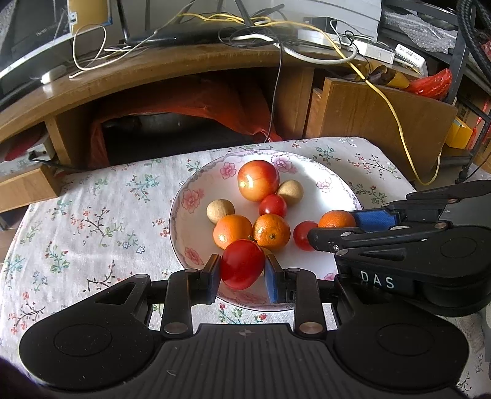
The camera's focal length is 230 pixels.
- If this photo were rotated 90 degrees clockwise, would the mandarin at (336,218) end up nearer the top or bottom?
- Bottom.
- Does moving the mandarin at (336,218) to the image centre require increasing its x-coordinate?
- No.
